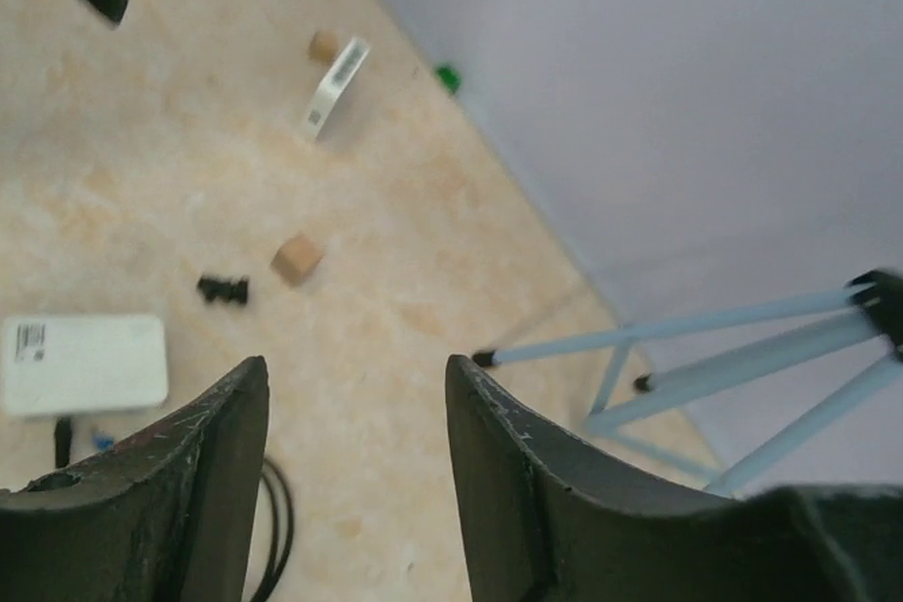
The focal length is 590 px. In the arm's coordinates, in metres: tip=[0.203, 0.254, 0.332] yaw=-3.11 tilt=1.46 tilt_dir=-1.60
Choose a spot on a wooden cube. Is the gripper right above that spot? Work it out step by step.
Wooden cube: pixel (298, 255)
Where the gripper would land: (154, 549)
Gap right in the image ≈ 0.070 m
Gap up in the image ≈ 0.234 m
Image right, in the arm's axes = (cos(yaw), sin(yaw)) = (cos(-3.11), sin(-3.11)) = (-1.000, -0.032)
Image up, in the arm's axes = (-sin(yaw), cos(yaw)) = (0.032, -1.000)
Move = gap right × image right + gap up × image up = 0.070 × (-1.000, -0.032) + 0.234 × (0.032, -1.000) = (-0.063, -0.236) m
Target = tip + move = (0.203, 0.254) + (-0.063, -0.236) = (0.140, 0.018) m
Distance to move = √((-0.063)² + (-0.236)²) = 0.244 m
Lined up (within 0.02 m)? 0.244 ≥ 0.02, so no
